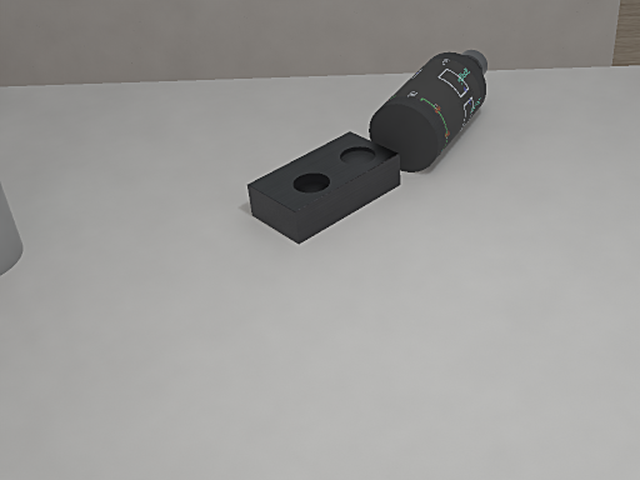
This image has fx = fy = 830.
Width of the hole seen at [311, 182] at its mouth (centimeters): 3.0
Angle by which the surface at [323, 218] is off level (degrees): 90
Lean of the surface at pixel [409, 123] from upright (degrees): 0
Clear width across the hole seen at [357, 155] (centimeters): 3.0
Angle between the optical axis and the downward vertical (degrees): 54
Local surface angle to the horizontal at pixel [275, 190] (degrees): 1
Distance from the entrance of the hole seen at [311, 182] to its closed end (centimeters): 0.9
